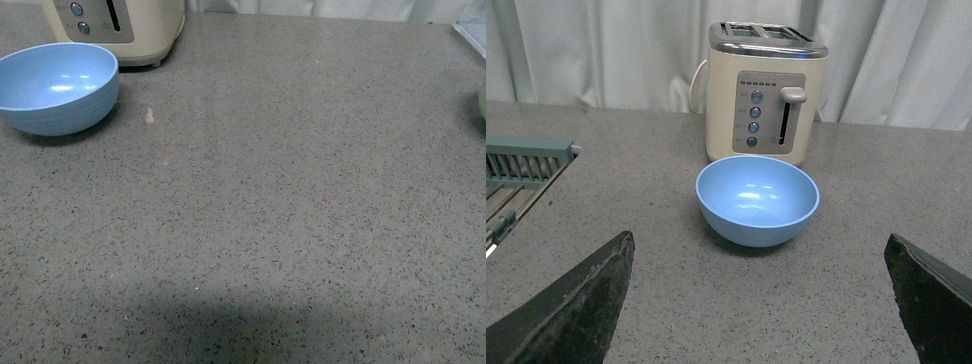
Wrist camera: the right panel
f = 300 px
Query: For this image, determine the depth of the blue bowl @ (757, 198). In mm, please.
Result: I'd estimate 405 millimeters.
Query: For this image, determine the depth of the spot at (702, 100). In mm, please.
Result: I'd estimate 677 millimeters.
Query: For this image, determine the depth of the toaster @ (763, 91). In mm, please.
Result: I'd estimate 389 millimeters.
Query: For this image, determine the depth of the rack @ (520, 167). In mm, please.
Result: I'd estimate 550 millimeters.
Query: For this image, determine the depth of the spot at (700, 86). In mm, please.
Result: I'd estimate 660 millimeters.
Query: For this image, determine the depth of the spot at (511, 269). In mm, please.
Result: I'd estimate 300 millimeters.
